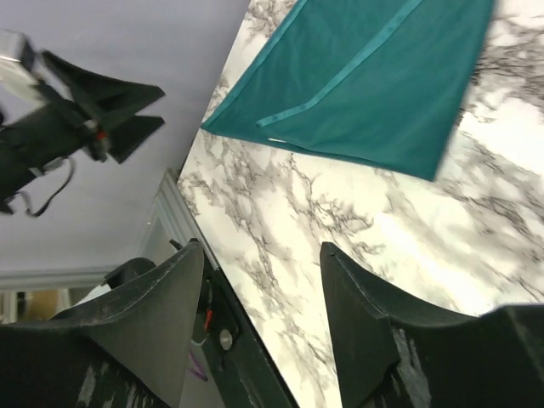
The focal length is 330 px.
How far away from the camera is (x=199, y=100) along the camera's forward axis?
25.00 inches

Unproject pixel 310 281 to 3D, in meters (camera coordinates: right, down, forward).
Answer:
(0.043, 0.089, 0.391)

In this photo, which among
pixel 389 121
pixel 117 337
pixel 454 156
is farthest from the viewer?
pixel 389 121

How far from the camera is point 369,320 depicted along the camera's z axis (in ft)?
0.24

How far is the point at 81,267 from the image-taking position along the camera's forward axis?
754 millimetres

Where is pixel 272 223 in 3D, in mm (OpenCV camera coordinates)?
(-3, 23, 448)

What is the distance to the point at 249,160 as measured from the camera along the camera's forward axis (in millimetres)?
498

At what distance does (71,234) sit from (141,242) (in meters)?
0.15

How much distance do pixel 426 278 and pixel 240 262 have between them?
0.906 ft

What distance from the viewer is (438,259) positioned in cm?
28.5

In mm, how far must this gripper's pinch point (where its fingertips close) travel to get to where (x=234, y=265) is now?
369

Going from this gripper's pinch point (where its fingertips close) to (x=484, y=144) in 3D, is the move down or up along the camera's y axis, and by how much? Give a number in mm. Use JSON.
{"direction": "up", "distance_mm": 69}

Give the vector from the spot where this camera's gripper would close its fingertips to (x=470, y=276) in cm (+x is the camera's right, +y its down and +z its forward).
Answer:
(16.3, 3.7, 11.6)

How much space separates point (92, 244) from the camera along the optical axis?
732mm

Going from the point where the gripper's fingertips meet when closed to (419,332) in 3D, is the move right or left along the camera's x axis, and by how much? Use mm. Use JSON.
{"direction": "right", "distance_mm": 27}

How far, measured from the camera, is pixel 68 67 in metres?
0.34

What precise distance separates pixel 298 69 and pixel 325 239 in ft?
0.73

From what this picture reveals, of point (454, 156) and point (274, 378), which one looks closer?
point (454, 156)

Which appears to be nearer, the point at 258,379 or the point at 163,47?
the point at 258,379

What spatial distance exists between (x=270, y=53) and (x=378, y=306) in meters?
0.47

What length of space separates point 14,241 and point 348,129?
26.08 inches

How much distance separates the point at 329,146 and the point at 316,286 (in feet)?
0.52

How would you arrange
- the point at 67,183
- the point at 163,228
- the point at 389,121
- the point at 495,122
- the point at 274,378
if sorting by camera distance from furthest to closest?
1. the point at 163,228
2. the point at 67,183
3. the point at 274,378
4. the point at 389,121
5. the point at 495,122

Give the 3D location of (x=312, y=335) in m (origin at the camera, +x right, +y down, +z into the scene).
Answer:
(0.044, 0.149, 0.383)

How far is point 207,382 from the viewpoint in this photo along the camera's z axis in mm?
530

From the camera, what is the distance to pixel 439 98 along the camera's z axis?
0.954 ft

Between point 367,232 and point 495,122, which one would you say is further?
point 367,232
